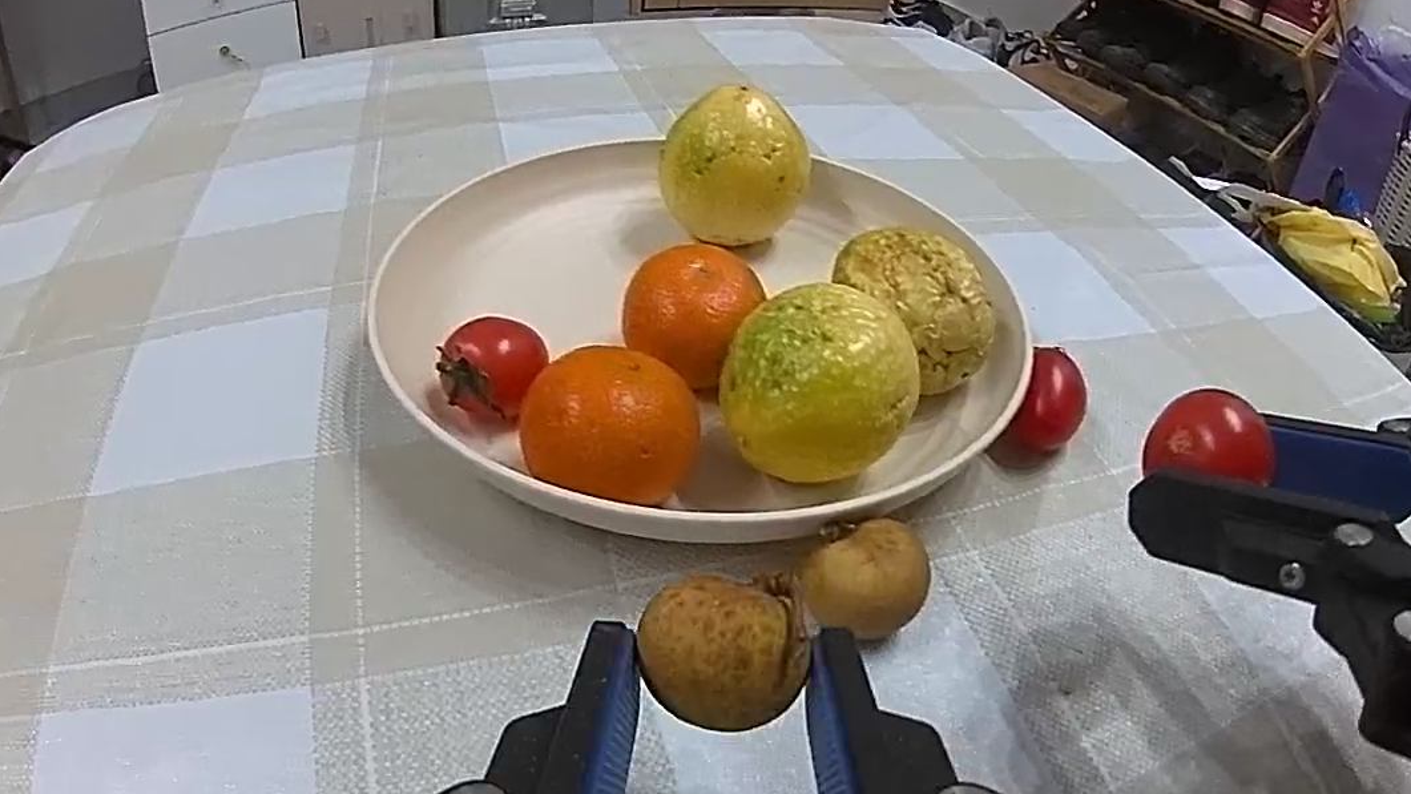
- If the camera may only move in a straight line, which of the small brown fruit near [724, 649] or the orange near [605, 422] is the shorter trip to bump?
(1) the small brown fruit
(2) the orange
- 1
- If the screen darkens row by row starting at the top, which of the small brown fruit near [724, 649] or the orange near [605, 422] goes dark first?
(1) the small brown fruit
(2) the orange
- 2
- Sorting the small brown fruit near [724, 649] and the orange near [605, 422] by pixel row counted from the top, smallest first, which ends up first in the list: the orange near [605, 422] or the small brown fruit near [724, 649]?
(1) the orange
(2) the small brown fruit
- 1
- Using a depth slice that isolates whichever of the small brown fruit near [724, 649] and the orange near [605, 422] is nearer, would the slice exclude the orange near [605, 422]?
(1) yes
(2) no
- 1
